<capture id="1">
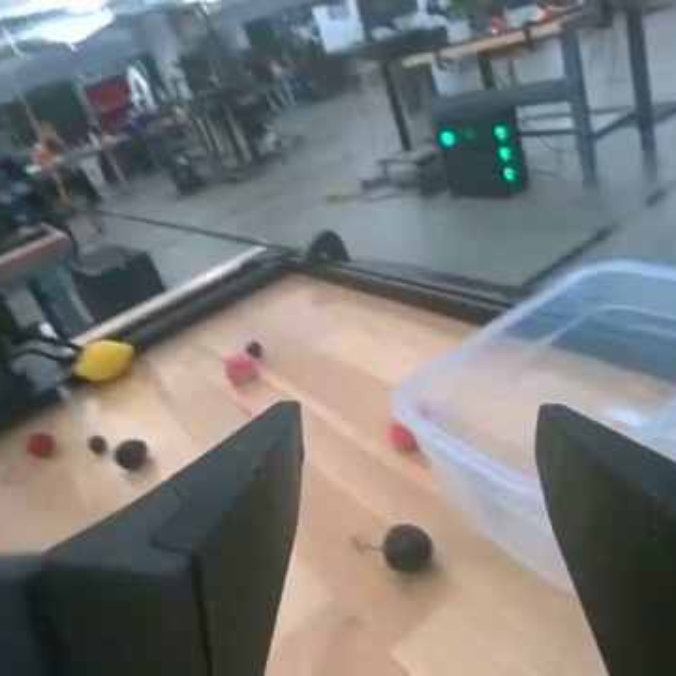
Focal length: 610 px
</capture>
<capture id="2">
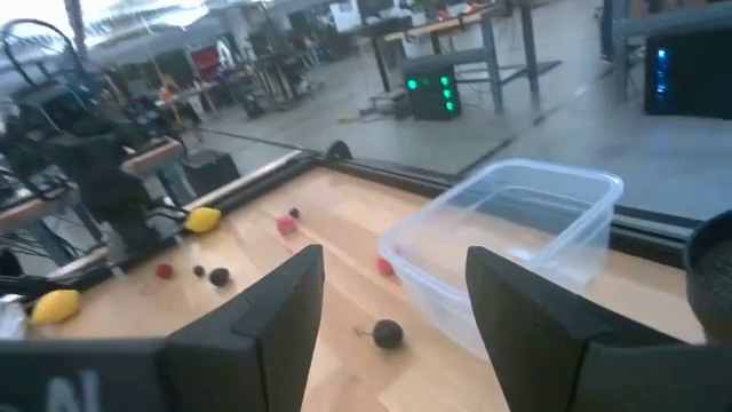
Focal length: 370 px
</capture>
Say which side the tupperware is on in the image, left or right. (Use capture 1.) right
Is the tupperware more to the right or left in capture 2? right
